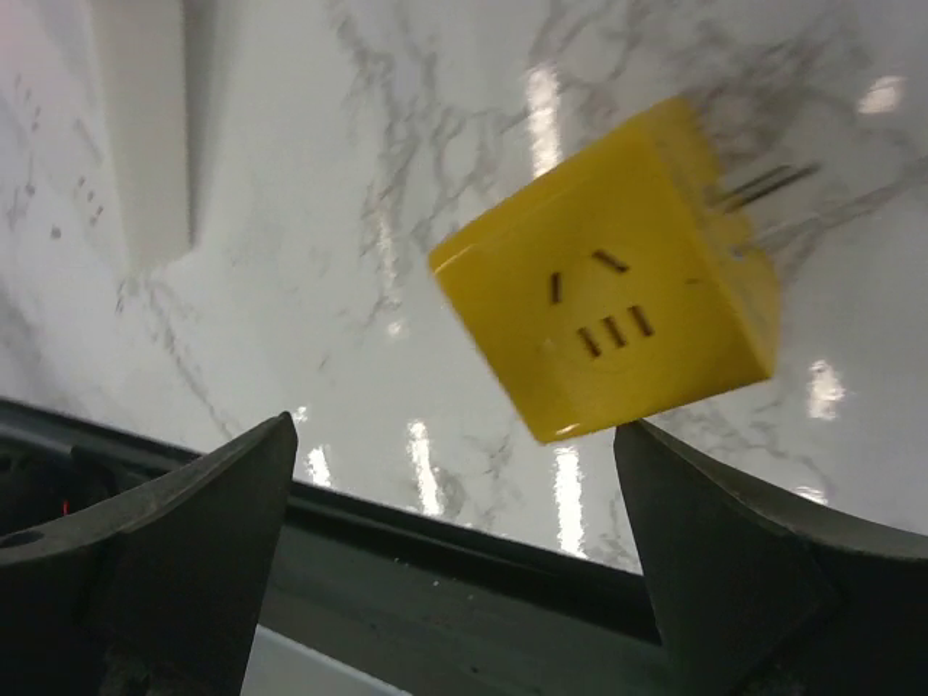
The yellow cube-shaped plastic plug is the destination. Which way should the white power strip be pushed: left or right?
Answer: right
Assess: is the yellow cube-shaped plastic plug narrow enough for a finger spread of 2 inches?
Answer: no
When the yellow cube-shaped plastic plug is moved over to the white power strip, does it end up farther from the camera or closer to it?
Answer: farther
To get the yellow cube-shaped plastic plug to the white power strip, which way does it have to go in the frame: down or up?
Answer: up
